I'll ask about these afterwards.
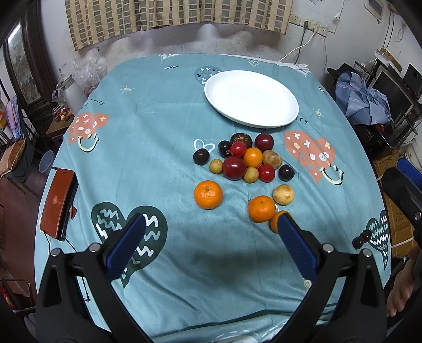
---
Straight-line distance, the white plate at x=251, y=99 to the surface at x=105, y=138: 387 millimeters.
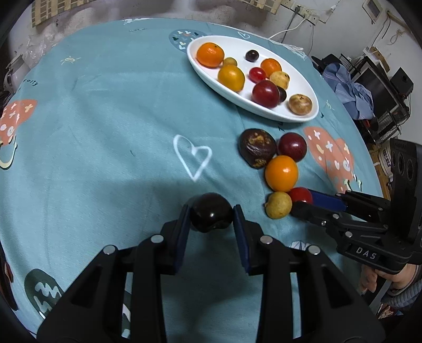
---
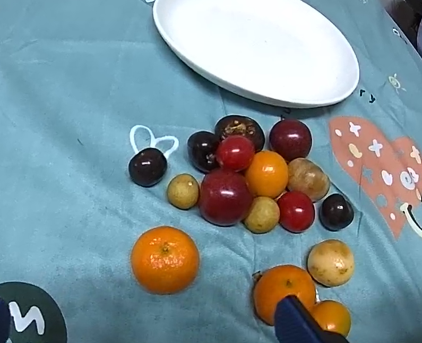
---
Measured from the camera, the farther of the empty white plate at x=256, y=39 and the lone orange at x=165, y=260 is the empty white plate.
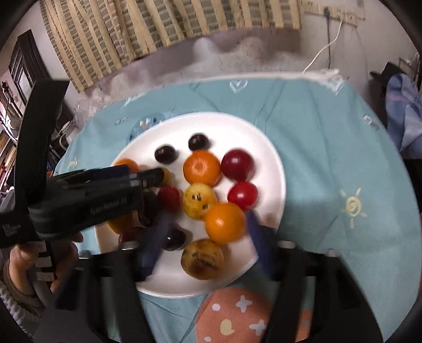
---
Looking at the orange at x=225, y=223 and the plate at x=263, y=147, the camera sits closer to the orange.
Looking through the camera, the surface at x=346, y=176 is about 147 millimeters away.
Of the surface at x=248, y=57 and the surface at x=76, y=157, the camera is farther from the surface at x=248, y=57.
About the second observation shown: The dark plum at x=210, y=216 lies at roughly 108 millimeters from the camera.
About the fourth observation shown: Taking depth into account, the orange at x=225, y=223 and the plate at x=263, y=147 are 101 millimeters apart.
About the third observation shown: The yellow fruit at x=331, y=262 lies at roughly 228 millimeters from the camera.
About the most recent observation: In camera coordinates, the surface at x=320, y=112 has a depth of 213 millimeters.
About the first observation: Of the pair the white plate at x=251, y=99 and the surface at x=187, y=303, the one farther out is the white plate at x=251, y=99.
